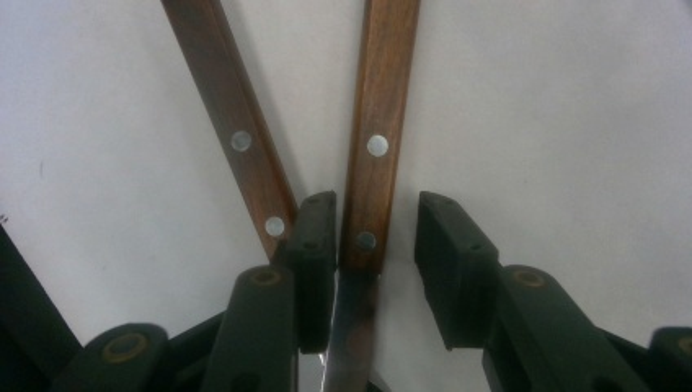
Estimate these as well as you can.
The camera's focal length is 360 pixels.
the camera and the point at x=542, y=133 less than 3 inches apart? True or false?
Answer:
false
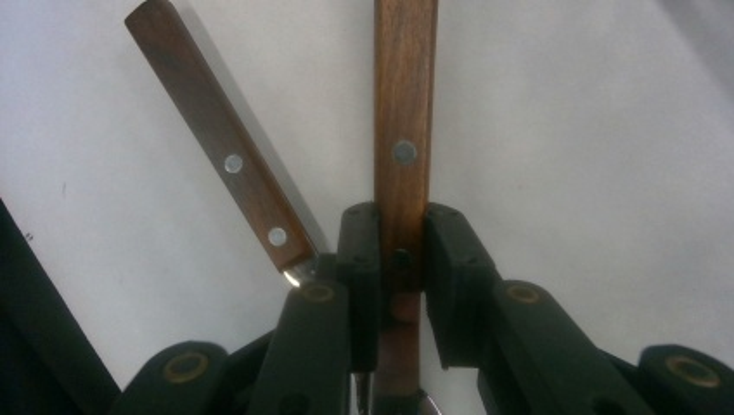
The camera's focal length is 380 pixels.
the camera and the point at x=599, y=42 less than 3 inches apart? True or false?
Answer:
false
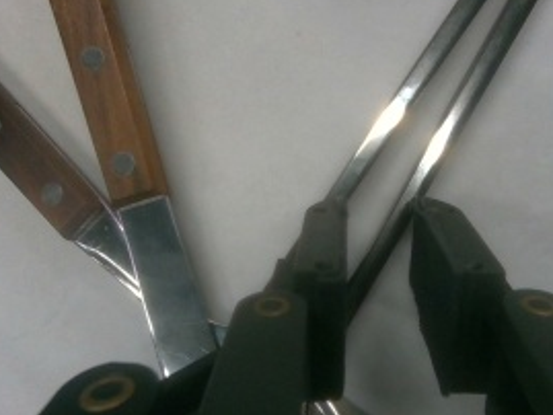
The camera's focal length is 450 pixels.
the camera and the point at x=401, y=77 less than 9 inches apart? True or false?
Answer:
true
